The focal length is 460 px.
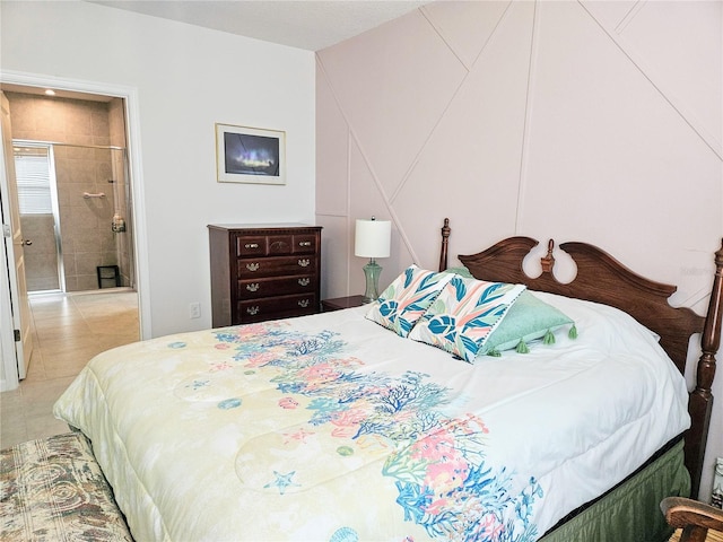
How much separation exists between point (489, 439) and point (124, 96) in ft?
11.1

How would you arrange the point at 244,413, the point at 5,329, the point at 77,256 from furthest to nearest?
the point at 77,256
the point at 5,329
the point at 244,413

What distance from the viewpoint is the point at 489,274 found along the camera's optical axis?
2.68 meters

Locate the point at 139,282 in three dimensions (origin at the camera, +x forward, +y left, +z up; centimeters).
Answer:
(353, 170, -9)

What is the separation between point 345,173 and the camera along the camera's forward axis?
3863 mm

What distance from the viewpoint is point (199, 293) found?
12.4 ft

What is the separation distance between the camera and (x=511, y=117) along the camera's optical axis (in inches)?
101

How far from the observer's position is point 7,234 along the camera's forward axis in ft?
10.0

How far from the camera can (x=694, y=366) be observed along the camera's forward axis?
1970 mm

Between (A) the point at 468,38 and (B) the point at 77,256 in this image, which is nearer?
(A) the point at 468,38

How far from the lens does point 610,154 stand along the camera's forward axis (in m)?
2.17

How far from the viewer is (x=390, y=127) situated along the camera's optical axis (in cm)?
336

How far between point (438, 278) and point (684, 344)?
3.54ft

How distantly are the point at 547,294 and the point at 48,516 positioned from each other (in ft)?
6.98

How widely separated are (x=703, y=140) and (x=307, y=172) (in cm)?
302

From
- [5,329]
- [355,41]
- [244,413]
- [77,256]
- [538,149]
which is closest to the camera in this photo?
[244,413]

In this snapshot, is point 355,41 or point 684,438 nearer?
point 684,438

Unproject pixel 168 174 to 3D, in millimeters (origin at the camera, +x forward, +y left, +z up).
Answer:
(3527, 1472, 738)

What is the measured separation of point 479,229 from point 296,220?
6.39 feet

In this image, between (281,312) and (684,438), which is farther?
(281,312)

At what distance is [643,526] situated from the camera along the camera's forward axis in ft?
5.85

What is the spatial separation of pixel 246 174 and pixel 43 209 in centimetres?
386

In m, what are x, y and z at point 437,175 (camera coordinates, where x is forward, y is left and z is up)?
(3.03, -0.50, 0.63)
